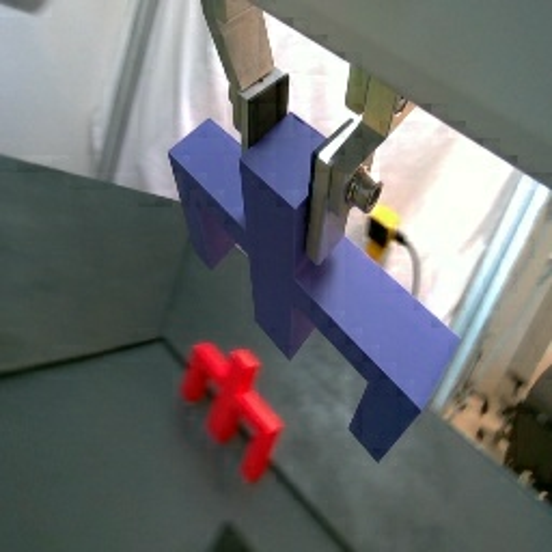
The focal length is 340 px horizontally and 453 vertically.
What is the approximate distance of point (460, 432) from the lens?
495 millimetres

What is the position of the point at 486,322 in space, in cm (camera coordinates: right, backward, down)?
(36.6, -56.6, 5.6)

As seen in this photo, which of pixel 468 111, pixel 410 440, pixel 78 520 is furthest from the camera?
pixel 410 440

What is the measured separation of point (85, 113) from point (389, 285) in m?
1.022

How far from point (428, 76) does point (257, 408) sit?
1.418ft

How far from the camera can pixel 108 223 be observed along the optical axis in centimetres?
53.8

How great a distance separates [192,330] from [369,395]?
0.498 meters

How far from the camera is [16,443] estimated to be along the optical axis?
0.345m

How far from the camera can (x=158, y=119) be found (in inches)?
34.91

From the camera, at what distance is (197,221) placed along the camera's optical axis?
0.202m

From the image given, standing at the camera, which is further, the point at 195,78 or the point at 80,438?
the point at 195,78

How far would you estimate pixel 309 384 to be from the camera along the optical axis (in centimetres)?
54.5

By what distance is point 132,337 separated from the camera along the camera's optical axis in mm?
550

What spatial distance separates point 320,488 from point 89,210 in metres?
0.461

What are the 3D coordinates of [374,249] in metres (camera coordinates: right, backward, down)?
(0.184, -0.595, -0.039)

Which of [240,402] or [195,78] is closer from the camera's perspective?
[240,402]

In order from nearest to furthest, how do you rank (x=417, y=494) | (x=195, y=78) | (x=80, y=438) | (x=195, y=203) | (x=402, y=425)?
1. (x=402, y=425)
2. (x=195, y=203)
3. (x=80, y=438)
4. (x=417, y=494)
5. (x=195, y=78)

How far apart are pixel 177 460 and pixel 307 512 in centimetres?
18.6

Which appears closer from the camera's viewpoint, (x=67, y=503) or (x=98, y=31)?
(x=67, y=503)

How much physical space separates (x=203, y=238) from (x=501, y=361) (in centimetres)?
272.6

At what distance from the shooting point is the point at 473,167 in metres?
0.575

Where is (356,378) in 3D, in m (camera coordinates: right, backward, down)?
(0.140, -0.542, 0.121)

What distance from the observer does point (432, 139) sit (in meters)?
0.600
